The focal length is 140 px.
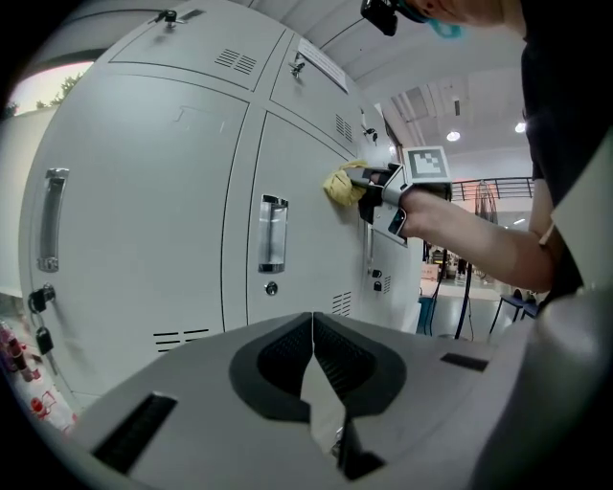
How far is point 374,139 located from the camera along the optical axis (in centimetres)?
38.2

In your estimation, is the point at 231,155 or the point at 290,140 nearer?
the point at 231,155

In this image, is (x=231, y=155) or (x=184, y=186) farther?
(x=231, y=155)

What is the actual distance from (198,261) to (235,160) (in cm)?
13.3

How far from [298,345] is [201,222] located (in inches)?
6.13

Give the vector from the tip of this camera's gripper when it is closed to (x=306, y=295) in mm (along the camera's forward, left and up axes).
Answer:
(132, 11, -36)

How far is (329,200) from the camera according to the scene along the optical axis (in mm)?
278

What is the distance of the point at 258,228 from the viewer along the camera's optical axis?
0.608ft

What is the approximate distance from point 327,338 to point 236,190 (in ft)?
0.60

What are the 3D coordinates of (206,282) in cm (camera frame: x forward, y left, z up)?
(14.2, 11.7, -4.5)

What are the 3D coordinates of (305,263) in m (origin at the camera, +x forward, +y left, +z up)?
(0.239, 0.006, -0.033)

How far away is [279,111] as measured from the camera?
0.20 m

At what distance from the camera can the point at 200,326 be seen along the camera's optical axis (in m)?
0.13

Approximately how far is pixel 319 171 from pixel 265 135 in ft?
0.38

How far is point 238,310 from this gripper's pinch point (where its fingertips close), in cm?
11.7

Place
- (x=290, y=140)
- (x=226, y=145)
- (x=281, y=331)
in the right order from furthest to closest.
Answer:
(x=290, y=140) > (x=226, y=145) > (x=281, y=331)

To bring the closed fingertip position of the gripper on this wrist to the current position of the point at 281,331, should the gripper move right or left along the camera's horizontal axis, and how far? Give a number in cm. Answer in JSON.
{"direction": "left", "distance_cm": 2.5}

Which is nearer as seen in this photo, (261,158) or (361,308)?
(261,158)

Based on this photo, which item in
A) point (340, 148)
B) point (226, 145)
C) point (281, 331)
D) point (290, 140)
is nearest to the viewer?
point (281, 331)

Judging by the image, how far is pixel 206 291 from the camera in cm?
14.2

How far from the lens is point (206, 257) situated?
5.64 inches

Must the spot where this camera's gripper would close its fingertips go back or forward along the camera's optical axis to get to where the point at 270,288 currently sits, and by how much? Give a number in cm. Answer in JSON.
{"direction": "forward", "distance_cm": 8.7}

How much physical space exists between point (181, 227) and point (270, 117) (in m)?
0.21

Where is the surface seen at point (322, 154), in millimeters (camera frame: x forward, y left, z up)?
(266, -27, 182)

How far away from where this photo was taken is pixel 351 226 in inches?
12.93

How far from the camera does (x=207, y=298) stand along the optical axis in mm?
142
